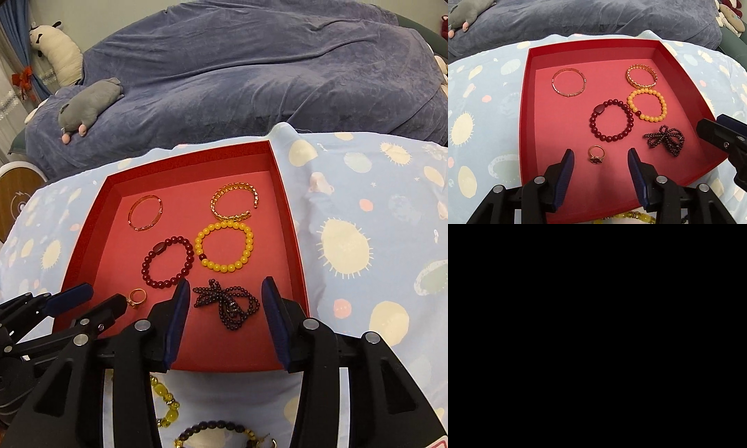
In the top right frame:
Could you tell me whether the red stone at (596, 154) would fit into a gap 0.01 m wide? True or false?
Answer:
False
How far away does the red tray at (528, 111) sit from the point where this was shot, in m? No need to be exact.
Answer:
The camera is 0.17 m from the red tray at (528, 111).
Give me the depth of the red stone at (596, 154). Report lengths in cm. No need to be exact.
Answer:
Somewhere near 17 cm.
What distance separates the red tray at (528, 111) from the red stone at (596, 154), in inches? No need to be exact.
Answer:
Estimated: 4 in.
